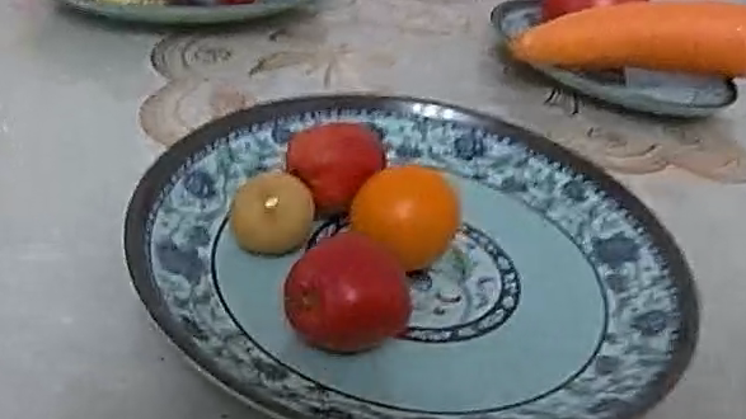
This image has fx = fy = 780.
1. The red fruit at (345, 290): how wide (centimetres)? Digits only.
3
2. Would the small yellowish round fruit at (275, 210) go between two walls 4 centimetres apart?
yes
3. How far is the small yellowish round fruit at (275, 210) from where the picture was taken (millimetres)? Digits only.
220
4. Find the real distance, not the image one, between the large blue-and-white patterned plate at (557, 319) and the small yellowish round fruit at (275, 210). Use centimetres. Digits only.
9
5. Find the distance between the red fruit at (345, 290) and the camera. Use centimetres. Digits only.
19
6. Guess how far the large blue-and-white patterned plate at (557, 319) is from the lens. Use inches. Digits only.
9
